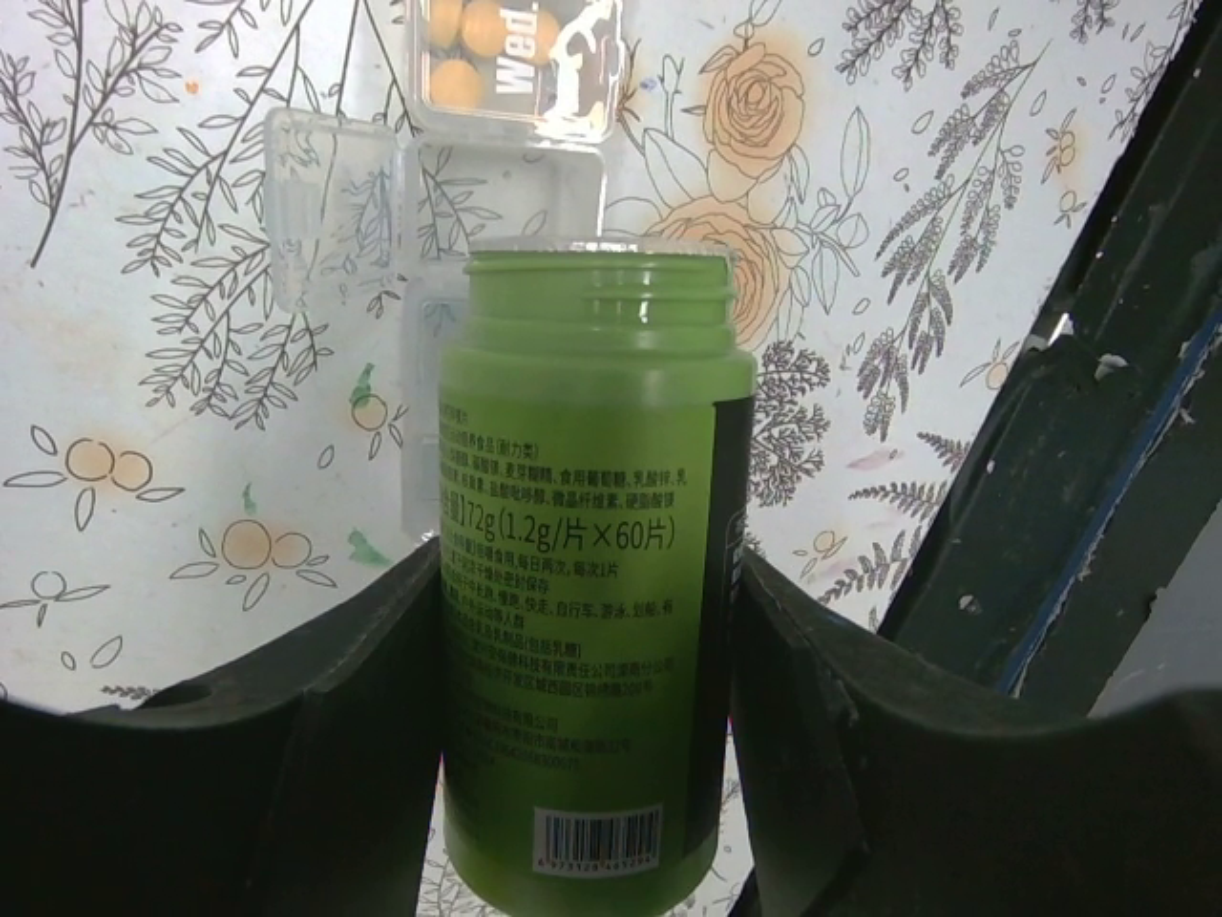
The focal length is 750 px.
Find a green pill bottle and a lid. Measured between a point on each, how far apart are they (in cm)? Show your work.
Green pill bottle: at (600, 383), depth: about 9.5 cm
Lid: at (499, 67), depth: about 15.3 cm
Offset across the image: about 7.4 cm
Depth offset = 15.3 - 9.5 = 5.8 cm
Straight-line distance = sqrt(offset across the image^2 + depth offset^2) = sqrt(7.4^2 + 5.8^2) = 9.4 cm
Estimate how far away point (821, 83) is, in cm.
17.7
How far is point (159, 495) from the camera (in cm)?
16.5
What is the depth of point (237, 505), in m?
0.171
